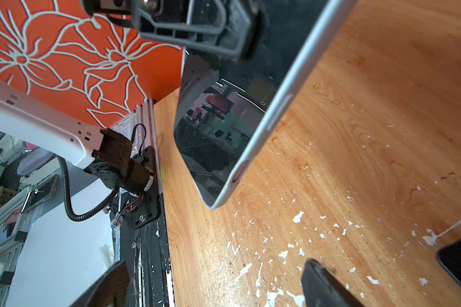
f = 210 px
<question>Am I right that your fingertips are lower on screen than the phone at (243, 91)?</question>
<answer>yes</answer>
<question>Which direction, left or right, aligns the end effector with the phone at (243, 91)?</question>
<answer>right</answer>
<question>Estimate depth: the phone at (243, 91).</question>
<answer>about 0.093 m</answer>
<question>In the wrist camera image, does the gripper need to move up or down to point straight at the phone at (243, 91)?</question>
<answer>up</answer>
